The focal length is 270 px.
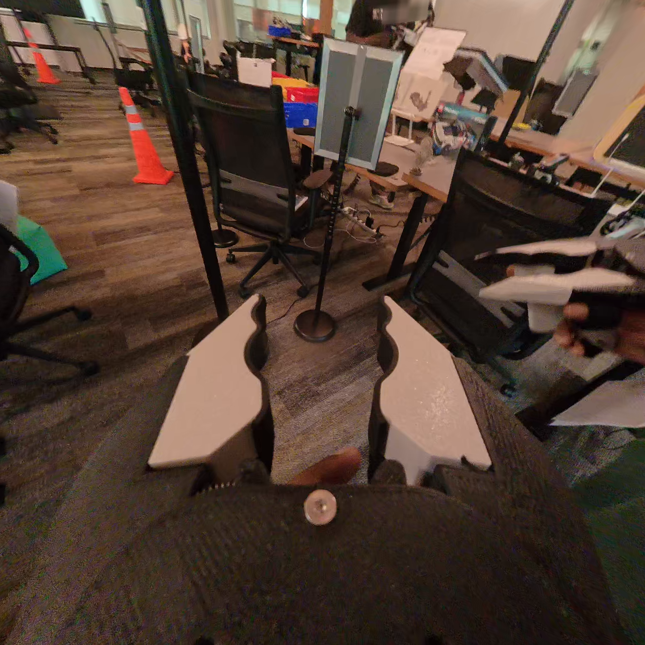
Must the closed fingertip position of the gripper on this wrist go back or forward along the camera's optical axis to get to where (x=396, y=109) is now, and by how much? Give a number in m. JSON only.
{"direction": "forward", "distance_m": 1.598}

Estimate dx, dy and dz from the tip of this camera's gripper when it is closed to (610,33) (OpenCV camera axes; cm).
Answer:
(497.4, -498.8, 452.5)

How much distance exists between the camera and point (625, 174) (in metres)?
1.86

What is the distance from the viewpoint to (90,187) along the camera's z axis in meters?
2.47

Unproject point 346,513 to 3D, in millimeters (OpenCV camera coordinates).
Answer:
(4, 35, 49)

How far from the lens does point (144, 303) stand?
62.21 inches

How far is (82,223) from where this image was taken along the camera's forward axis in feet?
6.79

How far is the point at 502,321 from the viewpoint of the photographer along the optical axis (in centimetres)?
97.9

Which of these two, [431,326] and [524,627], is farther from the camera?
[431,326]

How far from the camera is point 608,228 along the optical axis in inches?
38.11

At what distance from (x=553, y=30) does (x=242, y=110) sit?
2.16 m

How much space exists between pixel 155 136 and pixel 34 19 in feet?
13.67

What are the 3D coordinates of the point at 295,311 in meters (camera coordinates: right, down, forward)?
(-0.165, -0.069, 1.668)

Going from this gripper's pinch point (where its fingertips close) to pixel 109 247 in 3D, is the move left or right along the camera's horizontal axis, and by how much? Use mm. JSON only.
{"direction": "left", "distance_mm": 1498}

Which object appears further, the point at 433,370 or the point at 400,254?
the point at 400,254

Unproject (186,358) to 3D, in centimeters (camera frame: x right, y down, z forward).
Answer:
(-4.5, 1.2, 9.0)

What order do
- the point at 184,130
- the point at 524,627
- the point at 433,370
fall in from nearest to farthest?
1. the point at 524,627
2. the point at 433,370
3. the point at 184,130

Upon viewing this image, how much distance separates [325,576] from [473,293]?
1.18 m

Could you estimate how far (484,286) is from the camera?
101.5 cm

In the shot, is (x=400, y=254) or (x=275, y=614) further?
(x=400, y=254)

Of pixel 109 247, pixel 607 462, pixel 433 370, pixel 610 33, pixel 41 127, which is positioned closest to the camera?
pixel 433 370

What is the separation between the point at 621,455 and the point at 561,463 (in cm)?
20.7

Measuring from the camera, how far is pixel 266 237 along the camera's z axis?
1.48 m

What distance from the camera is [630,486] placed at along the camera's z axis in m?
1.06

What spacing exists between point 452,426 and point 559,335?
291 millimetres

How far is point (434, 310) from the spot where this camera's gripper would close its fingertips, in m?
1.20

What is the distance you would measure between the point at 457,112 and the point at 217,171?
1.35 metres
